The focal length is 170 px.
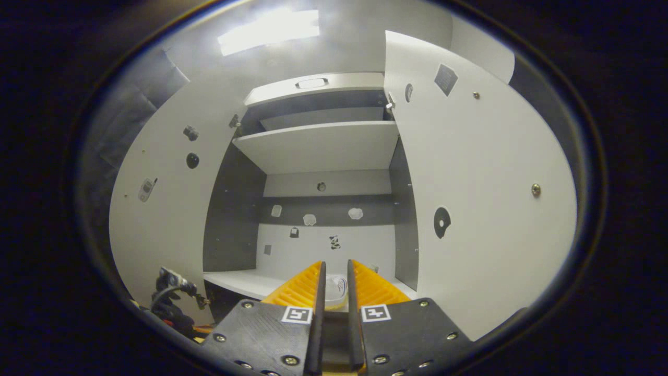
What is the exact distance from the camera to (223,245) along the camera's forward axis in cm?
37.5

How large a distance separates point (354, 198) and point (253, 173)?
1.265 ft

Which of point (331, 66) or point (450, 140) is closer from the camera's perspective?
point (450, 140)

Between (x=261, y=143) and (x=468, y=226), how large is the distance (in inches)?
20.86

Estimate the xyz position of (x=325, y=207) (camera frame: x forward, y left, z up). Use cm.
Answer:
(58.9, 3.2, -6.2)

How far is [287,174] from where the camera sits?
2.174ft

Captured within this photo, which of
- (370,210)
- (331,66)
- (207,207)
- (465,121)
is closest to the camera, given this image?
(465,121)

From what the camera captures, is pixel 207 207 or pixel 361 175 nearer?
pixel 207 207

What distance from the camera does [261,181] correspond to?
2.074 feet

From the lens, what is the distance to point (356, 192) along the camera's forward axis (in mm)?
594

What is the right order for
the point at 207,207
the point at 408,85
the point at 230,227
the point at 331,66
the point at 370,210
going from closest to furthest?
the point at 408,85 → the point at 207,207 → the point at 230,227 → the point at 370,210 → the point at 331,66

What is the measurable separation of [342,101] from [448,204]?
476 mm

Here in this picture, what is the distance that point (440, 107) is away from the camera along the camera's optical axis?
0.142 metres

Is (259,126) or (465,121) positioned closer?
(465,121)

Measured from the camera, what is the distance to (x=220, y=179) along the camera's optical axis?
0.388m

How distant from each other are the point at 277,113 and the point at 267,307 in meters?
0.623

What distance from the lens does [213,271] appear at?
30.5cm

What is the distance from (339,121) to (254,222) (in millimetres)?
525

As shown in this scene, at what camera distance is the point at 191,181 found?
27.5 centimetres

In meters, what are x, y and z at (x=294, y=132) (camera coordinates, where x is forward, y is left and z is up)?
(0.416, 0.108, 0.180)

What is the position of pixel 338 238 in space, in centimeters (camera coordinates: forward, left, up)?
(53.9, -1.2, -17.4)

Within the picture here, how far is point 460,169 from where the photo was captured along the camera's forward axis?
0.429 ft

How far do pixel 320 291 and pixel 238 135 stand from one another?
1.788 feet
